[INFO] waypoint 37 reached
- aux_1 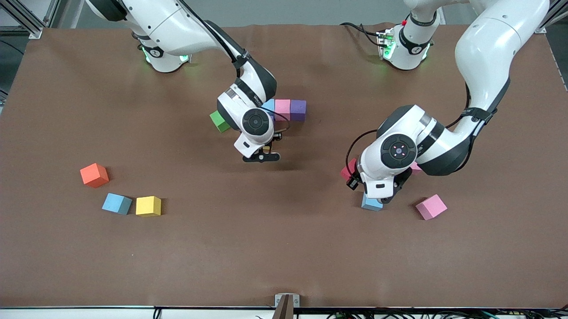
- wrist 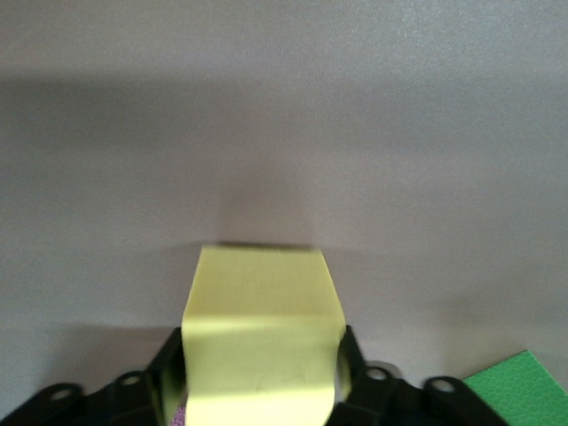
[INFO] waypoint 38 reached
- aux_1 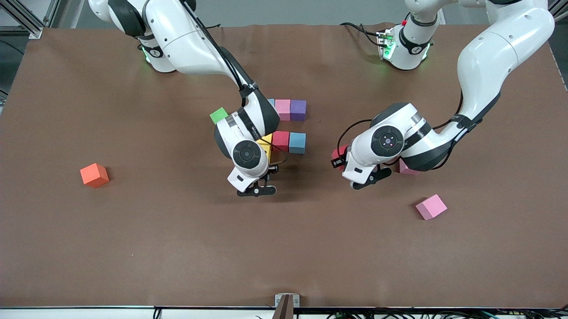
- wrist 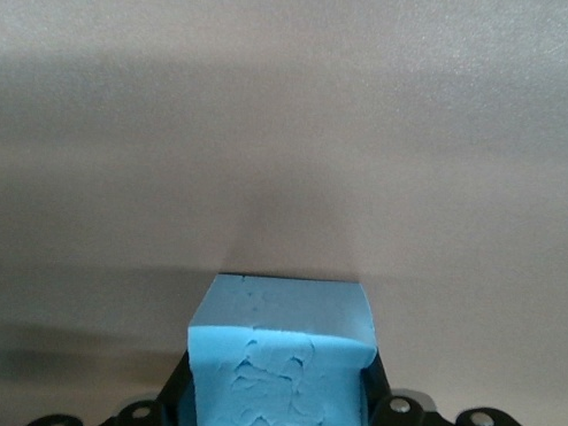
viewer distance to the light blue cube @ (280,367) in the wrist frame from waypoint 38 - 5.3 in
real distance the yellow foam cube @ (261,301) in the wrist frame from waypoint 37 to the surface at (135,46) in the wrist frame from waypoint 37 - 4.8 in
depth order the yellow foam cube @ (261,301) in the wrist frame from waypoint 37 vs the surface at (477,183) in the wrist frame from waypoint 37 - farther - the surface at (477,183) in the wrist frame from waypoint 37
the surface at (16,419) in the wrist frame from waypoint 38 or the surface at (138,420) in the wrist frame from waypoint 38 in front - the surface at (138,420) in the wrist frame from waypoint 38
